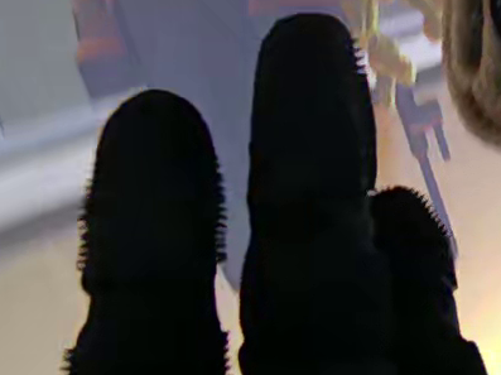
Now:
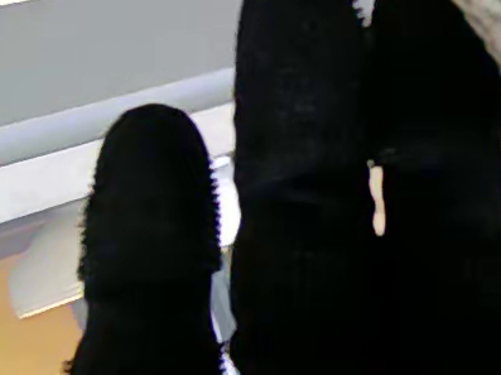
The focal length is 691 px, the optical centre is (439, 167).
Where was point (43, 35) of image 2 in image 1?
out of view
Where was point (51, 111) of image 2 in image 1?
out of view
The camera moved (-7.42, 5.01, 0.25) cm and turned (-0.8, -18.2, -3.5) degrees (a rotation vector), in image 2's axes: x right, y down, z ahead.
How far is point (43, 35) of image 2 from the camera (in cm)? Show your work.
Match in image 1: out of view, so can't triangulate
Depth ≈ 34.4 cm
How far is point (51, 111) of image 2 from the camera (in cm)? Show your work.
Match in image 1: out of view, so can't triangulate
Depth ≈ 34.3 cm
